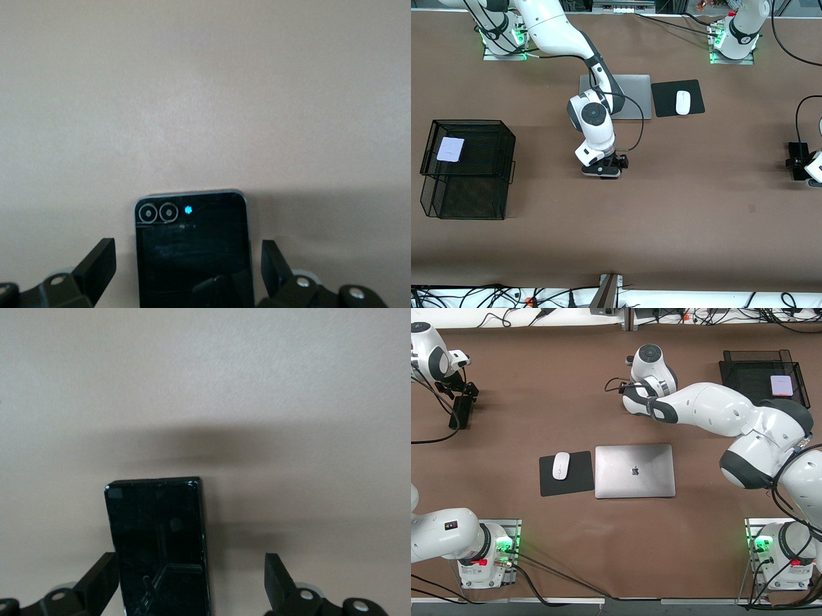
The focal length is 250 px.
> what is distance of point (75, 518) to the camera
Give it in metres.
0.199
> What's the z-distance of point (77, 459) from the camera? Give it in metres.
0.187
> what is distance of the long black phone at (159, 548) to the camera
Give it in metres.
0.185
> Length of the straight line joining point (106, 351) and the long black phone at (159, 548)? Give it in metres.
0.144
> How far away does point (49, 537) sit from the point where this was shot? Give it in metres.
0.205
